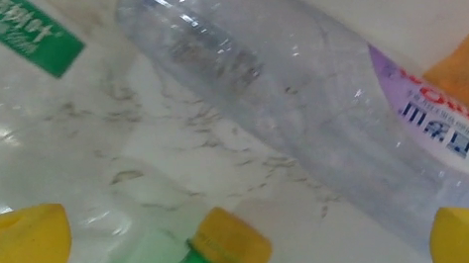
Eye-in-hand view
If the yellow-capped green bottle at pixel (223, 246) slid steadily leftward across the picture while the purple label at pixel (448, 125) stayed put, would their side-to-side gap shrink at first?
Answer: No.
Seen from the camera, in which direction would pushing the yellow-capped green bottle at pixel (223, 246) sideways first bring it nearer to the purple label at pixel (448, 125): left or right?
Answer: Right.
